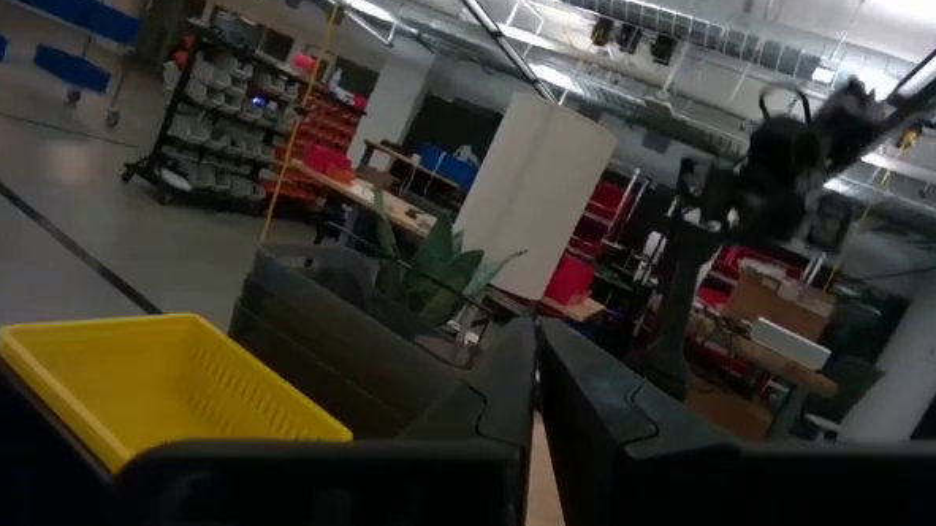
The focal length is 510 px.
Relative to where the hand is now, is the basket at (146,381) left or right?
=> Left
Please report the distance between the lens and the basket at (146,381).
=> Around 32.9 centimeters
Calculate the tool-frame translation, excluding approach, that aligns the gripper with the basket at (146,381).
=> Left 23.8 centimeters; down 13.3 centimeters
